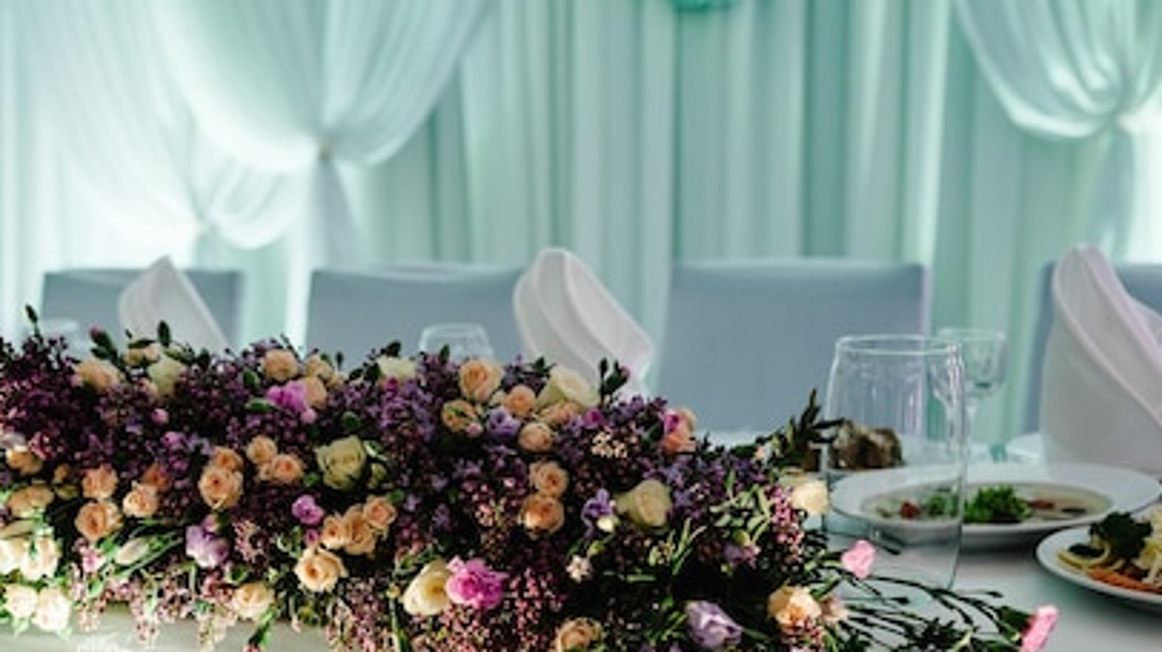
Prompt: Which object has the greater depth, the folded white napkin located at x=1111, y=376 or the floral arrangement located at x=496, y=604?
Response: the folded white napkin

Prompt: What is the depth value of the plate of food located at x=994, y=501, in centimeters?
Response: 198.8 cm

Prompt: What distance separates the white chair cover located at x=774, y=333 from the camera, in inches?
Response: 119.5 in

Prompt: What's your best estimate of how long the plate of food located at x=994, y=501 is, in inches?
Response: 11.1 in

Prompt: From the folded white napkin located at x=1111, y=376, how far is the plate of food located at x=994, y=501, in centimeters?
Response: 29.0 cm

